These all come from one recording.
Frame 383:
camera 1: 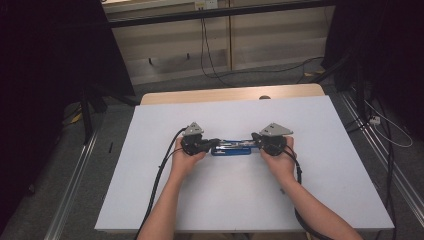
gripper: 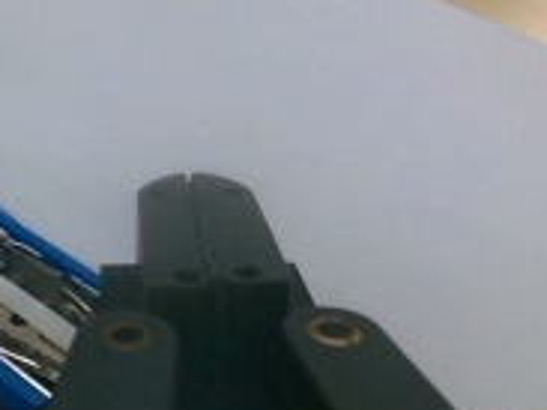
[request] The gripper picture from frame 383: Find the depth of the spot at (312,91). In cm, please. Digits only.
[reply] 22
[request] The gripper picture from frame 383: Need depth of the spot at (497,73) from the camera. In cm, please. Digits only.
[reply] 26
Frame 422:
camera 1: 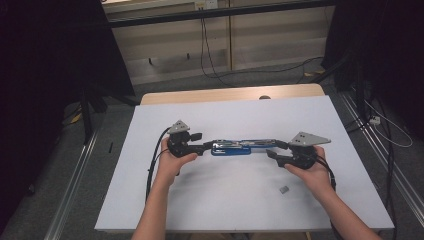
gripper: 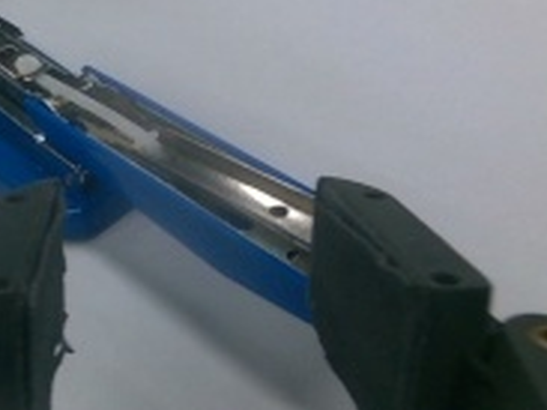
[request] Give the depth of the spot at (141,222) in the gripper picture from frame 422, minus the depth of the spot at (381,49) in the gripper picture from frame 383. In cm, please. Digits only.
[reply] -6
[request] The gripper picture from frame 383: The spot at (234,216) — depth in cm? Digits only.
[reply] 10
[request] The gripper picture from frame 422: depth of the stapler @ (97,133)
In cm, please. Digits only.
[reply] 17
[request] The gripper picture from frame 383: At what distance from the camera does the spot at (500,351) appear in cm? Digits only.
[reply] 17
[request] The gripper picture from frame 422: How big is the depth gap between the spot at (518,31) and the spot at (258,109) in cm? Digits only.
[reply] 5
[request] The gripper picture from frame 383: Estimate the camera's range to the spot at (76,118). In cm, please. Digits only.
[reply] 19
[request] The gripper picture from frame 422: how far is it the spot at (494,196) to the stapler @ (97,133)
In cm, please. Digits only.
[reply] 12
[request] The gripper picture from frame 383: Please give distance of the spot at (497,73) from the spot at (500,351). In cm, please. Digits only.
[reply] 12
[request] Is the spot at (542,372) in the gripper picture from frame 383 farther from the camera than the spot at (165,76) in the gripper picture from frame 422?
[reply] nope
